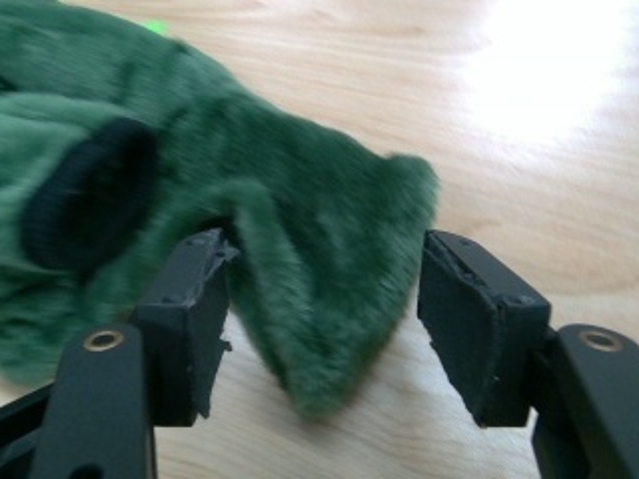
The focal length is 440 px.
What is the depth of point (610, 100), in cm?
17.3
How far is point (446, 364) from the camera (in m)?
0.087
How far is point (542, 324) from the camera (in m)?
0.068
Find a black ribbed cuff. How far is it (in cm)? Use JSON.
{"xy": [92, 194], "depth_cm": 13.6}
